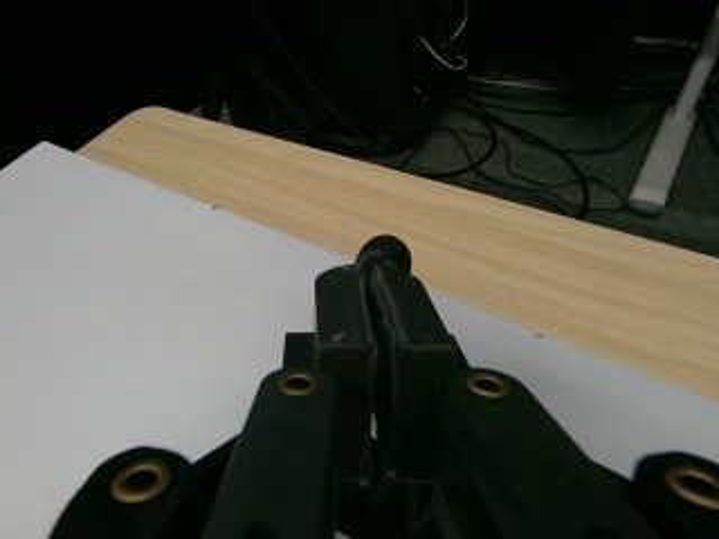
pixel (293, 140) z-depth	138.6 cm
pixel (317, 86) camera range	128.8 cm
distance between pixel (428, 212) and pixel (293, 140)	115.1 cm
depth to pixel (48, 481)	19.6 cm
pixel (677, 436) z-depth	18.8 cm
